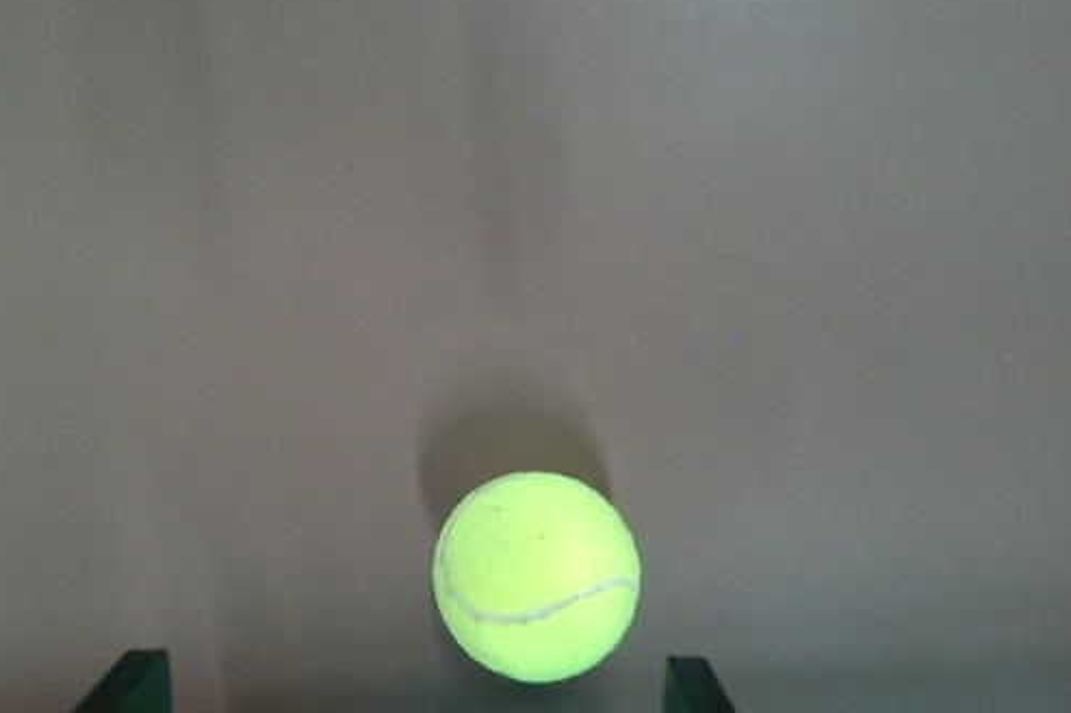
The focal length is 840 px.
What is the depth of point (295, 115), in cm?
29.2
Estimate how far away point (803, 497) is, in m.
0.293
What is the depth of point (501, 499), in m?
0.259
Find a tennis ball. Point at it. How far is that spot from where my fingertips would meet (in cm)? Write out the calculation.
Where the fingertips would meet: pixel (424, 675), depth ~ 16.4 cm
Tennis ball: pixel (534, 573), depth ~ 24.5 cm
Forward = object depth - fingertip depth = 24.5 - 16.4 = 8.1 cm
Right of the fingertips ~ 2.7 cm
Down from the fingertips ~ 0.0 cm
Total distance = sqrt(forward**2 + right**2 + down**2) = sqrt(8.1**2 + 2.7**2 + 0.0**2) = 8.5 cm
